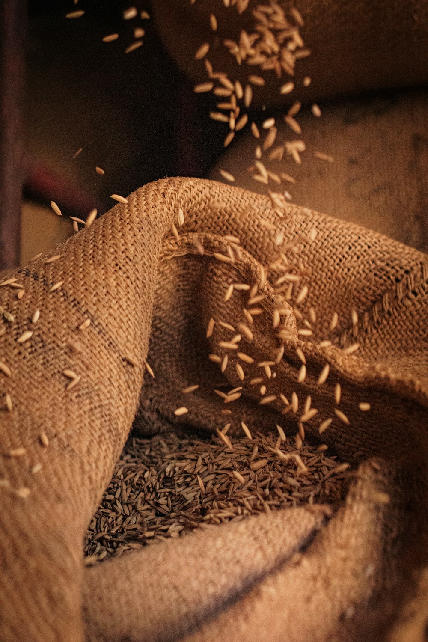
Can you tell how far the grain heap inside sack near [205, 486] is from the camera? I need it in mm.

485

